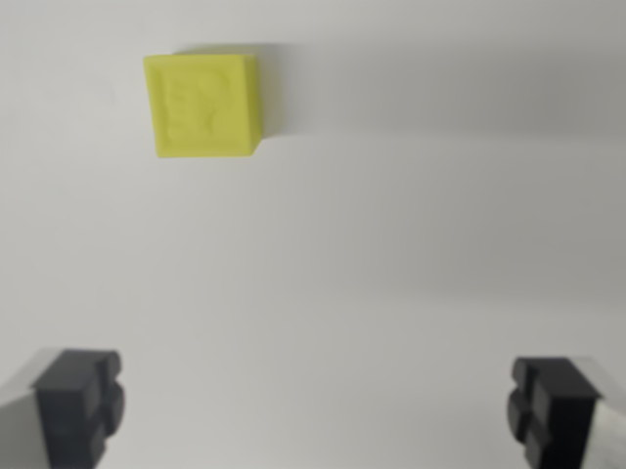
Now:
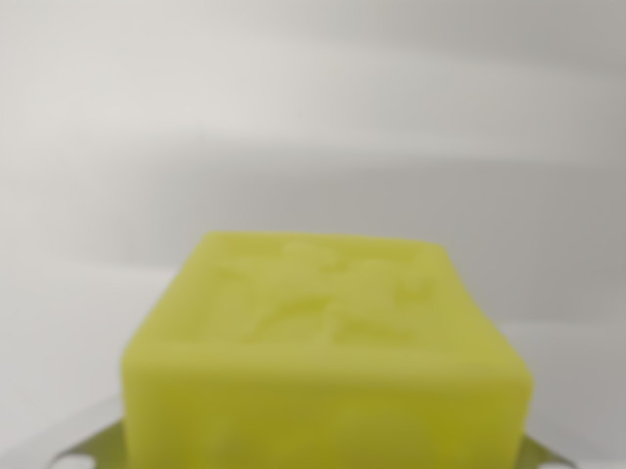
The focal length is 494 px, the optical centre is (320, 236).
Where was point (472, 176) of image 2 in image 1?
[285, 43]
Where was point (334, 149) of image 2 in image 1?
[210, 33]
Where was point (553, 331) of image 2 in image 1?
[343, 130]
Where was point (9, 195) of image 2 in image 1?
[46, 73]
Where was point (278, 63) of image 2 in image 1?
out of view
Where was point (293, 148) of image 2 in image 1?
[189, 34]
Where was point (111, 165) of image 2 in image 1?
[96, 52]
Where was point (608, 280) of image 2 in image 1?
[367, 97]
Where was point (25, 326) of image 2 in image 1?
[61, 149]
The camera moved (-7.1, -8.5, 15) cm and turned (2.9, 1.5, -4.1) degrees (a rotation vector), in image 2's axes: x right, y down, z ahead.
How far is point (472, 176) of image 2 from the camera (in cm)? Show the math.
Same point in image 1: (285, 43)
Lens distortion: small
Without the rotation = (285, 43) rotated by (-2.9, -1.5, 4.1) degrees = (286, 69)
Disparity in x = 286 - 472 = -186 px
Pixels from centre = 286 - 320 = -34 px
Depth = (focal length · move right - pixels from centre · move ahead) / disparity = (494 · (-7.1) - (-34) · 15) / (-186) = (-3507.4 - (-510)) / (-186) = -2997.4 / (-186) = 16.1 cm
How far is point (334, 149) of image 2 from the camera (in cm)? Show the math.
Same point in image 1: (210, 33)
Lens distortion: small
Without the rotation = (210, 33) rotated by (-2.9, -1.5, 4.1) degrees = (212, 53)
Disparity in x = 212 - 334 = -122 px
Pixels from centre = 212 - 320 = -108 px
Depth = (focal length · move right - pixels from centre · move ahead) / disparity = (494 · (-7.1) - (-108) · 15) / (-122) = (-3507.4 - (-1620)) / (-122) = -1887.4 / (-122) = 15.5 cm
